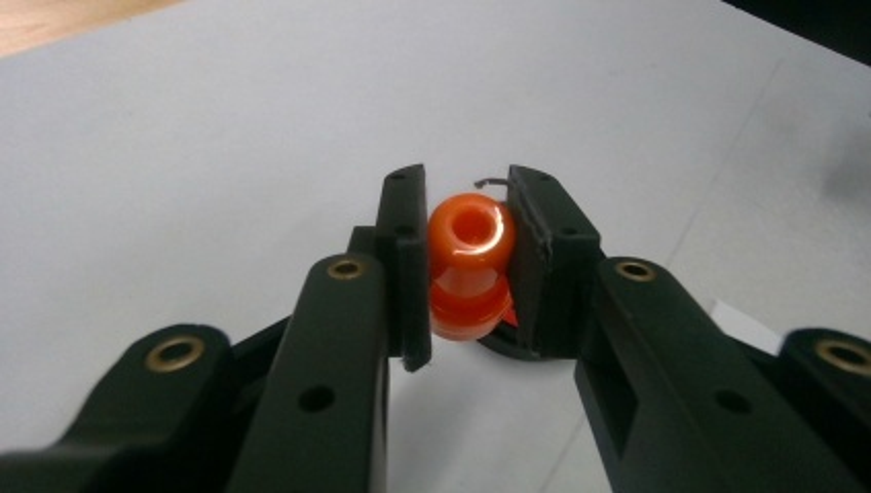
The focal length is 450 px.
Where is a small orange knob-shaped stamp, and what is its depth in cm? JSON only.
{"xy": [469, 220], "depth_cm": 10.5}
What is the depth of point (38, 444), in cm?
12.3
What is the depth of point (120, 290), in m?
0.152
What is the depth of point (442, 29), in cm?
29.4
